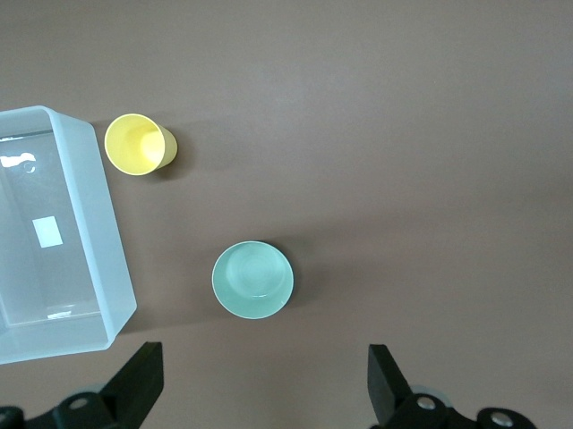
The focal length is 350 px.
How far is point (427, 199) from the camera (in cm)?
52.9
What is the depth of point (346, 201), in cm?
53.1
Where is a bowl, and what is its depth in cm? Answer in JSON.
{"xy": [252, 279], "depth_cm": 55.3}
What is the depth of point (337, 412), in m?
0.610
